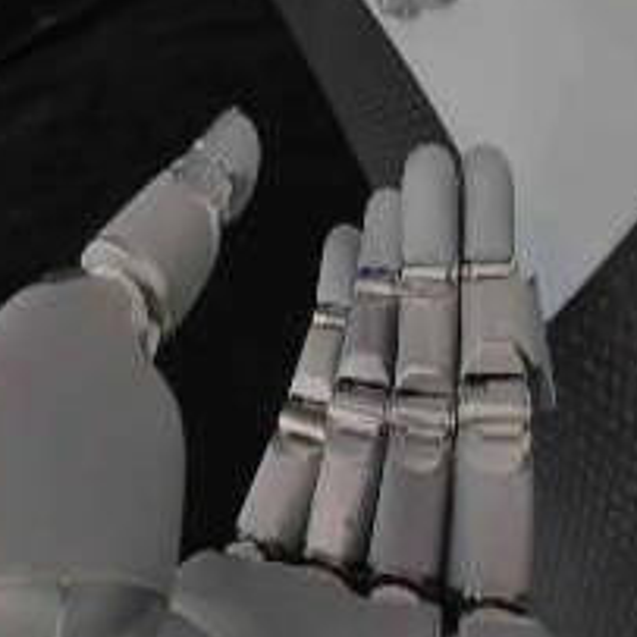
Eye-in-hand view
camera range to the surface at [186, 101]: 51.7 in
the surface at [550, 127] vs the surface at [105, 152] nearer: the surface at [550, 127]
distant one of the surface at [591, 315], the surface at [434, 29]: the surface at [434, 29]
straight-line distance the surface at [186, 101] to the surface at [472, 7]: 52.4 in
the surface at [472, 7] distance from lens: 7.0 in
